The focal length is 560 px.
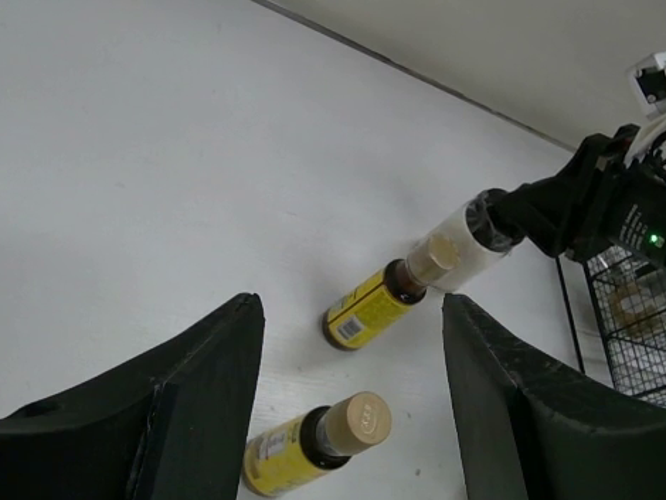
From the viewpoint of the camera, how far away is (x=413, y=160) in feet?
2.09

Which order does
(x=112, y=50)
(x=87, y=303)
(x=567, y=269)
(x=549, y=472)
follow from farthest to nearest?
(x=567, y=269) > (x=112, y=50) > (x=87, y=303) > (x=549, y=472)

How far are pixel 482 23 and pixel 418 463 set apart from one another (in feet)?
1.72

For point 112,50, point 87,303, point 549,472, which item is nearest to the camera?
point 549,472

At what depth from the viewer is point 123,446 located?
0.07 metres

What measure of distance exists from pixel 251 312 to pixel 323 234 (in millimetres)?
396

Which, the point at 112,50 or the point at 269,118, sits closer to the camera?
the point at 112,50

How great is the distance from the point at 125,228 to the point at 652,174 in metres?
0.39

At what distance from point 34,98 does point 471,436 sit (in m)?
0.47

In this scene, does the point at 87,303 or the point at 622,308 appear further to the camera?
the point at 622,308

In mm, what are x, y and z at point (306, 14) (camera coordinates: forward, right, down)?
(678, -32, -288)

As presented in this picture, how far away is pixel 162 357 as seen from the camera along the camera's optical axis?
0.10 meters

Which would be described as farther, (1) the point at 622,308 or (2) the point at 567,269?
(2) the point at 567,269

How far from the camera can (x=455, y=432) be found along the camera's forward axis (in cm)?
49.3

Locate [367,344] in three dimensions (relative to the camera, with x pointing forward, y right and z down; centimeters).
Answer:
(49.5, 3.1, 8.4)

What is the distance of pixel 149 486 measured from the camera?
3.00 inches

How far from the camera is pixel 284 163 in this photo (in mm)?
546

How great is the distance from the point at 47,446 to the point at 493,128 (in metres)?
0.77

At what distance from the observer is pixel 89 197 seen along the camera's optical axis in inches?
17.31

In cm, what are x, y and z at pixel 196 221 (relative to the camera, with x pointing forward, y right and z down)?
(47.3, -11.4, -2.4)

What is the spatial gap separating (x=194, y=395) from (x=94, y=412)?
0.02m

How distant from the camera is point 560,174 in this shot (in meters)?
0.41

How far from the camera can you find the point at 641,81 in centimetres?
35.1
